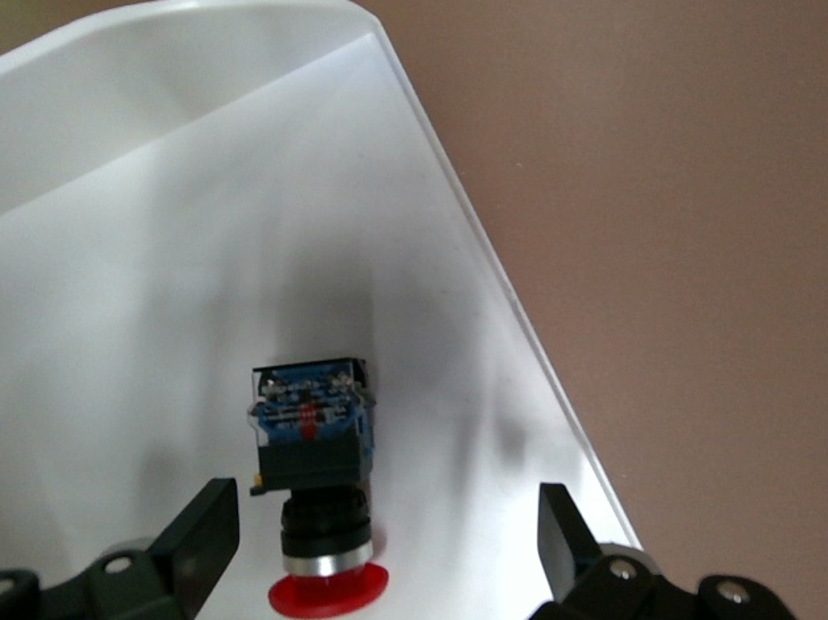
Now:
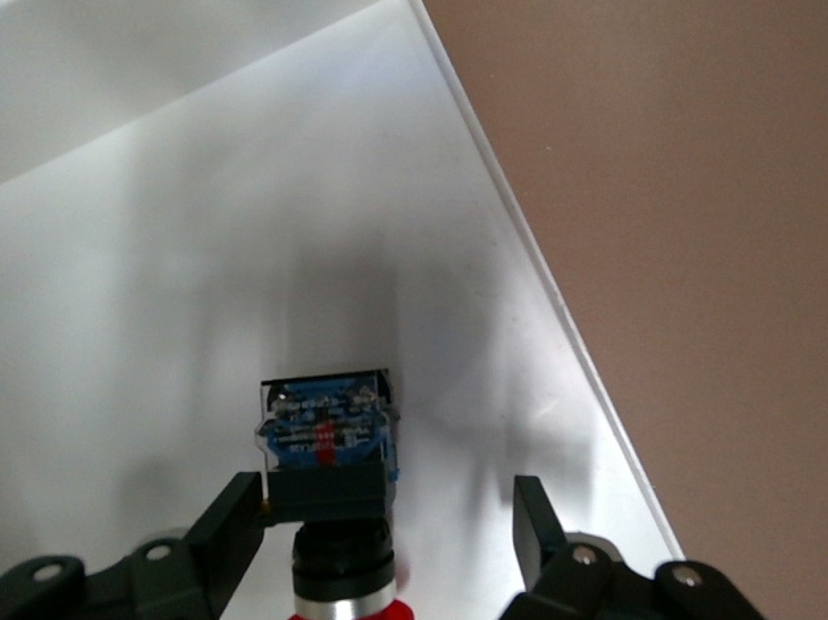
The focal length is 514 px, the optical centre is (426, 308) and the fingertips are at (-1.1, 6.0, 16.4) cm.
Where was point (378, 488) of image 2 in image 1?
[353, 459]
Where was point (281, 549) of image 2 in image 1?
[272, 515]
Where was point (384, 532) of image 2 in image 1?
[360, 500]
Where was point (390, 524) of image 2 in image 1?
[367, 494]
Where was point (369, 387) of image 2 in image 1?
[346, 373]
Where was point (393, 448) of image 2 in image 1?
[369, 429]
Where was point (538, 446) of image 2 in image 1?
[500, 426]
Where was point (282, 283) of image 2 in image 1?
[270, 286]
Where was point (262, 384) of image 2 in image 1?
[253, 370]
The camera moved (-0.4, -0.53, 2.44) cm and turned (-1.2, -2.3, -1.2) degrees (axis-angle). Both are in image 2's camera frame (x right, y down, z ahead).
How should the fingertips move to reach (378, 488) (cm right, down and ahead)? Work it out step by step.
In image 1: (353, 459)
Lens distortion: small
With the camera's turn undone = (353, 459) rotated by (1.2, 2.3, 1.2) degrees = (371, 445)
Parallax in y = 445 - 488 = -43 px
Pixels from centre = 445 - 308 = 137 px
Depth = (focal length · move down - pixels from centre · move ahead) / parallax = (514 · (-0.53) - 137 · 2.44) / (-43) = (-272.42 - 334.28) / (-43) = -606.7 / (-43) = 14.1 cm
Right of the camera = (x - centre x) · depth / focal length = (378 - 426) · 14.1 / 514 = -1.3 cm
Down from the camera = (y - centre y) · depth / focal length = (488 - 308) · 14.1 / 514 = 4.9 cm
From the fingertips = (right, down, depth) - fingertips = (-1.3, 4.9, 14.1) - (-1.1, 6.0, 16.4) = (-0.2, -1.1, -2.3) cm
Between the fingers? maybe
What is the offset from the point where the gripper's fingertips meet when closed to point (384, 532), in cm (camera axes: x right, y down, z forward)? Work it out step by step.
In image 1: (360, 500)
Lens distortion: small
With the camera's turn undone = (360, 500) rotated by (1.2, 2.3, 1.2) degrees = (377, 486)
Parallax in y = 486 - 532 = -46 px
Pixels from centre = 486 - 308 = 178 px
Depth = (focal length · move down - pixels from centre · move ahead) / parallax = (514 · (-0.53) - 178 · 2.44) / (-46) = (-272.42 - 434.32) / (-46) = -706.74 / (-46) = 15.4 cm
Right of the camera = (x - centre x) · depth / focal length = (384 - 426) · 15.4 / 514 = -1.3 cm
Down from the camera = (y - centre y) · depth / focal length = (532 - 308) · 15.4 / 514 = 6.7 cm
From the fingertips = (right, down, depth) - fingertips = (-1.3, 6.7, 15.4) - (-1.1, 6.0, 16.4) = (-0.2, 0.7, -1.0) cm
Between the fingers? yes
